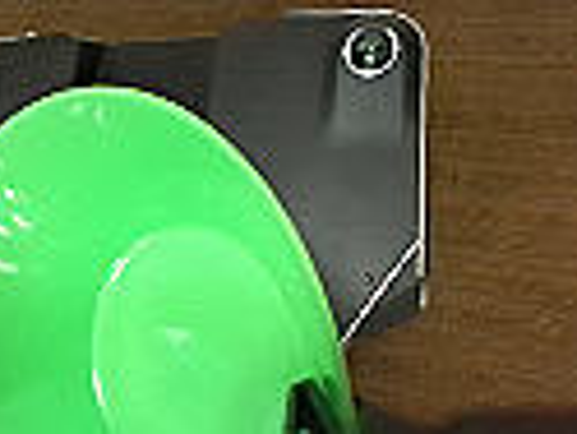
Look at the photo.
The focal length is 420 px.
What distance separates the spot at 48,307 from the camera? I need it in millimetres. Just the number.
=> 171
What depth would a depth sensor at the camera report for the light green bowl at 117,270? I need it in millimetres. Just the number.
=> 174
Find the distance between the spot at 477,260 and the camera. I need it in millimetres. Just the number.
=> 545
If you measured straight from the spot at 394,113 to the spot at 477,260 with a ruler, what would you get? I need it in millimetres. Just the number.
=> 237
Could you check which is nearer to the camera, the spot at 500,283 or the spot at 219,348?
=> spot at 219,348
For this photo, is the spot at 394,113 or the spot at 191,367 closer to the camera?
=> spot at 191,367
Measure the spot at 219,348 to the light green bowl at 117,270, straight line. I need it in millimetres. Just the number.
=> 57
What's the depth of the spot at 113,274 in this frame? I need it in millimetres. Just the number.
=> 175
